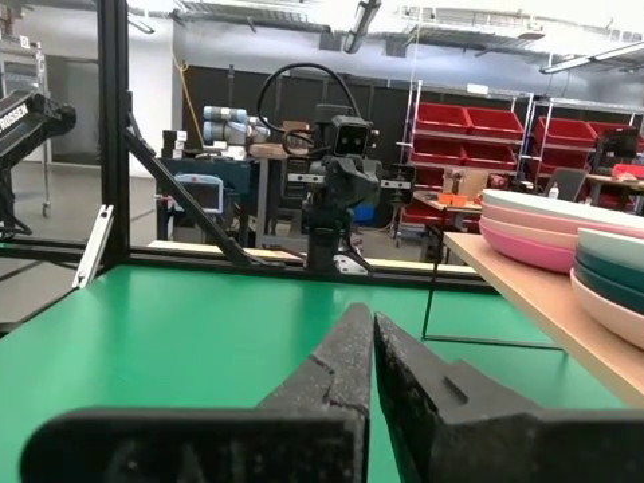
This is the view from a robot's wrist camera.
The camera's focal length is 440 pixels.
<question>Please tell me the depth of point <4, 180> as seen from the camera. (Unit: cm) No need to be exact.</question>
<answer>70</answer>
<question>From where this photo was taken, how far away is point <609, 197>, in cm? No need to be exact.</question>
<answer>348</answer>
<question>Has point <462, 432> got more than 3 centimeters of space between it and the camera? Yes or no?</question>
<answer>yes</answer>
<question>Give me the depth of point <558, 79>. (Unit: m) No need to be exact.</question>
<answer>4.49</answer>
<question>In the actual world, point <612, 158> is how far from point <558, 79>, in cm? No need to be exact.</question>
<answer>135</answer>
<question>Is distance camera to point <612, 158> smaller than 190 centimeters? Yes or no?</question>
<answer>no</answer>
